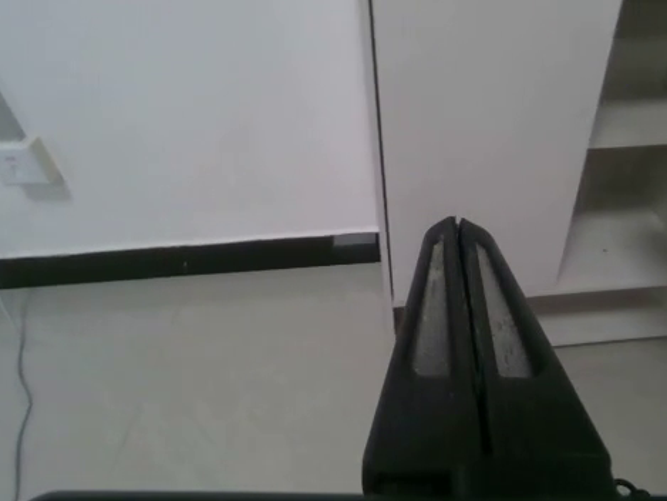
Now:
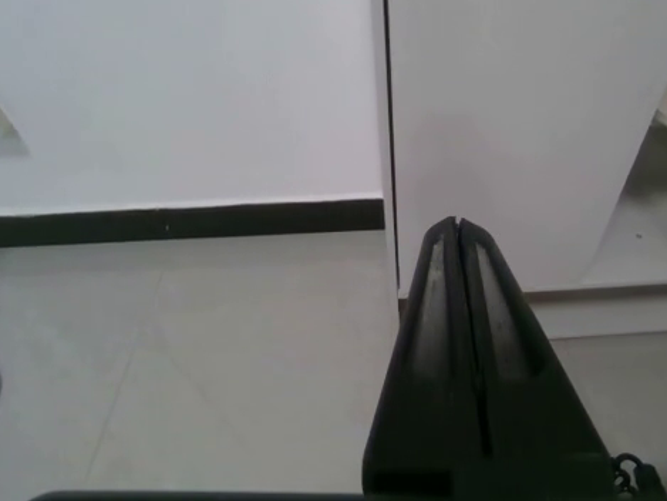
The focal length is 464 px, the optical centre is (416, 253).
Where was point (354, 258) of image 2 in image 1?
[354, 286]
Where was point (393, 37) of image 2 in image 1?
[382, 78]
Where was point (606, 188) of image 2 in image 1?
[563, 198]
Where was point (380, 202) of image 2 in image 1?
[374, 233]
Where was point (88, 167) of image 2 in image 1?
[121, 209]
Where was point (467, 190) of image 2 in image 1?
[447, 202]
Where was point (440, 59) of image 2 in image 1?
[418, 94]
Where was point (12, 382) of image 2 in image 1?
[41, 402]
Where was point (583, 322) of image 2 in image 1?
[563, 332]
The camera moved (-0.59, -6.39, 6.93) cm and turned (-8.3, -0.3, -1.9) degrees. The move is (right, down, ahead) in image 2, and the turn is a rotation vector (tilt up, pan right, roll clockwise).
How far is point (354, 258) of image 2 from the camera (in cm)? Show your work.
In image 1: (354, 286)
Lens distortion: small
Without the rotation = (354, 286) rotated by (8.3, 0.3, 1.9) degrees = (356, 217)
Shift in y = 217 - 258 = -41 px
Pixels from centre = 217 - 253 = -36 px
Depth = (focal length * move down - pixels from centre * move ahead) / shift = (464 * (-6.39) - (-36) * 6.93) / (-41) = (-2964.96 - (-249.48)) / (-41) = -2715.48 / (-41) = 66.2 cm
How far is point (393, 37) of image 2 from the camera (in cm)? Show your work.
In image 1: (382, 78)
Lens distortion: small
Without the rotation = (382, 78) rotated by (8.3, 0.3, 1.9) degrees = (390, -5)
Shift in y = -5 - 37 = -42 px
Pixels from centre = -5 - 253 = -258 px
Depth = (focal length * move down - pixels from centre * move ahead) / shift = (464 * (-6.39) - (-258) * 6.93) / (-42) = (-2964.96 - (-1787.94)) / (-42) = -1177.02 / (-42) = 28.0 cm
